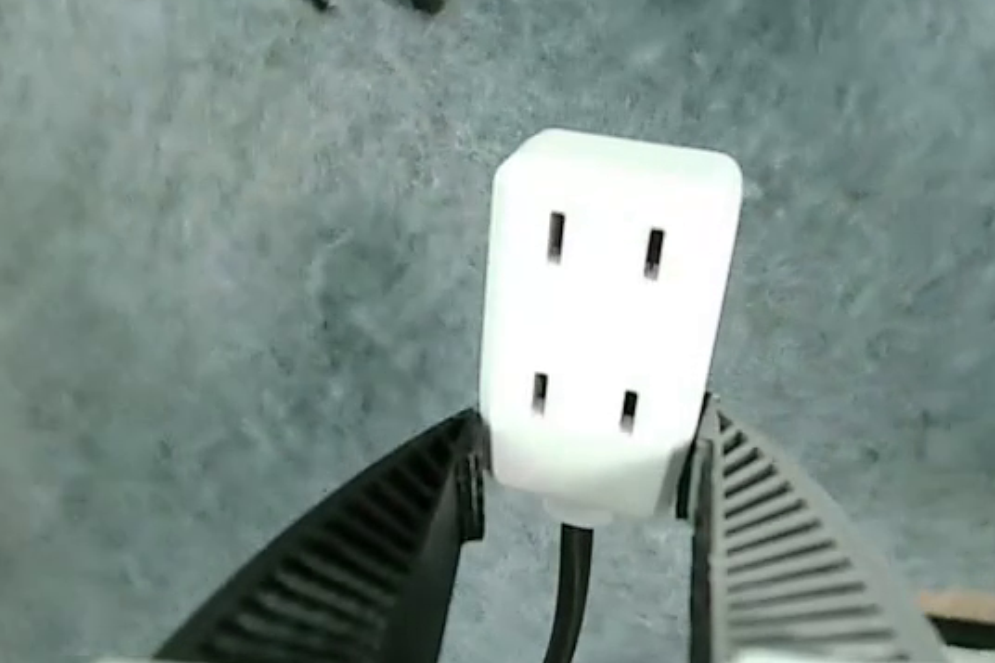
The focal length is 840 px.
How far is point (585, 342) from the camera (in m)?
0.114
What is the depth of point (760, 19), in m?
0.184
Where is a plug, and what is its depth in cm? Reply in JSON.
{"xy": [611, 229], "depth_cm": 10.5}
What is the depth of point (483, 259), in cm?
20.8
